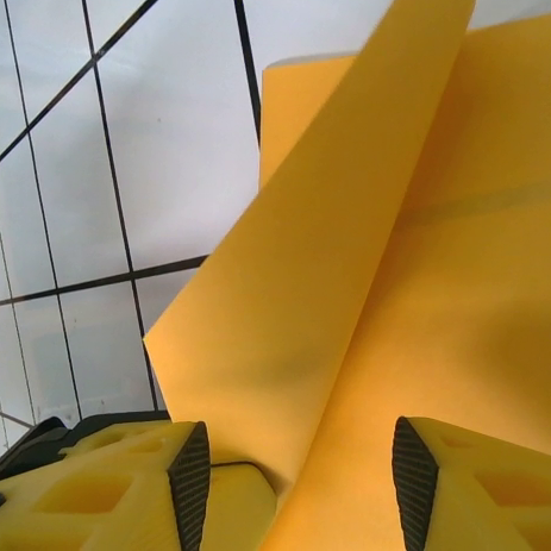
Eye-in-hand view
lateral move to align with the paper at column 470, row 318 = right 38 mm
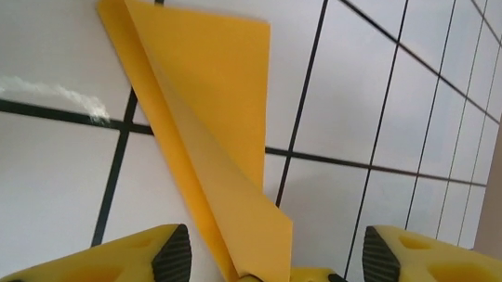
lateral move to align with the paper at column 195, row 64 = left 34 mm
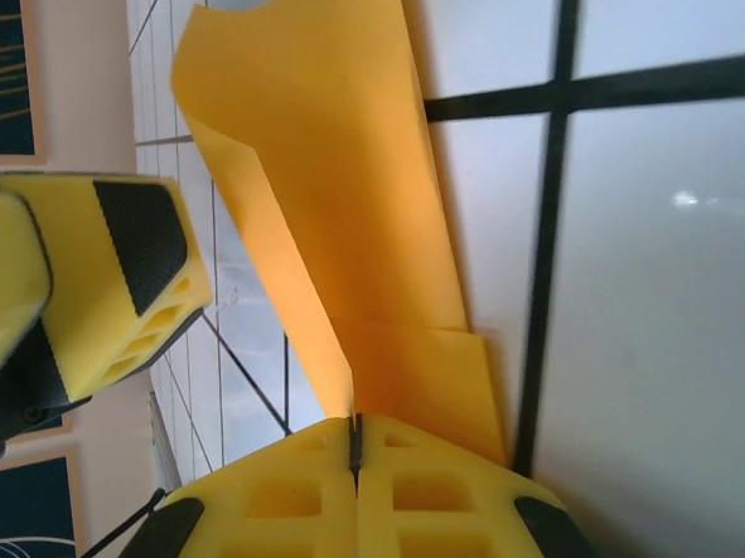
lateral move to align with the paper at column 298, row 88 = left 15 mm
